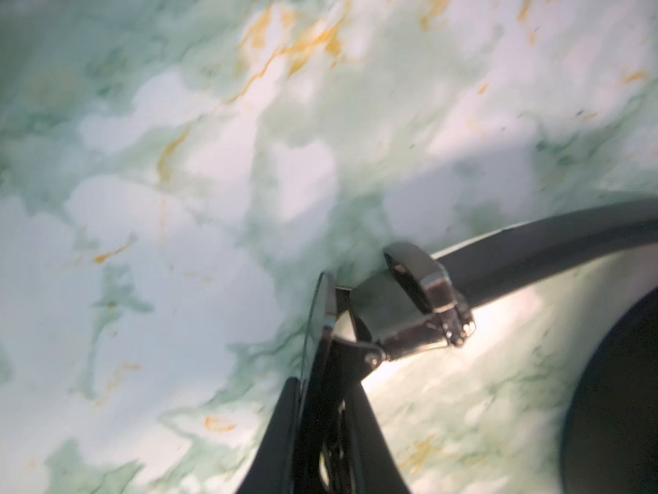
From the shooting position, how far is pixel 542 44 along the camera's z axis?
3.59 inches

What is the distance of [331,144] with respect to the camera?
0.09 m

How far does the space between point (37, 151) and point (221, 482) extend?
0.13 meters

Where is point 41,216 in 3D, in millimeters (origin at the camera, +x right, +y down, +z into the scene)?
(-94, -9, 87)

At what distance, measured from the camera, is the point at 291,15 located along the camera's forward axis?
8.2 cm

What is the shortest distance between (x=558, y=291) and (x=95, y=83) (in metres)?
0.17

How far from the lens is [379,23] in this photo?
0.09 metres

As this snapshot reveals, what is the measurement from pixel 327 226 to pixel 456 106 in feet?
0.18

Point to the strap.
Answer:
[554, 244]

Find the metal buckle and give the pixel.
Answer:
(419, 293)

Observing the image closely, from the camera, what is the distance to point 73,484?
110 millimetres

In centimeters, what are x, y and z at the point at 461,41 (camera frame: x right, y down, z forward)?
(4.2, -6.1, 8.8)

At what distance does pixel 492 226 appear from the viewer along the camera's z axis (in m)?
0.10

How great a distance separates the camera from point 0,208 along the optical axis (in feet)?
0.28

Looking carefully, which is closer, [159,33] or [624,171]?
[159,33]

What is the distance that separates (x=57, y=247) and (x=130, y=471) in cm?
8.6

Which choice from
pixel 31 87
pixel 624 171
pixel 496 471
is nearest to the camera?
pixel 31 87

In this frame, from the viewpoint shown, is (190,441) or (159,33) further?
(190,441)

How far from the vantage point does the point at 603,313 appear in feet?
0.38
